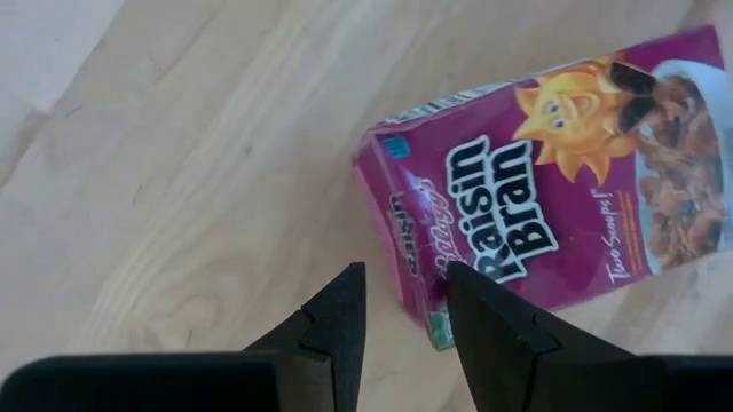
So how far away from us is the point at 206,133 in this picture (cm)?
13.6 cm
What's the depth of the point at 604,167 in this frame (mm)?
112 mm
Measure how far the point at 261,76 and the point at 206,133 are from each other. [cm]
2.9 cm
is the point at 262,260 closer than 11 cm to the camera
no
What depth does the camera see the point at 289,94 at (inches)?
5.5 in
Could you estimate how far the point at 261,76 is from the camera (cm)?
13.7 cm
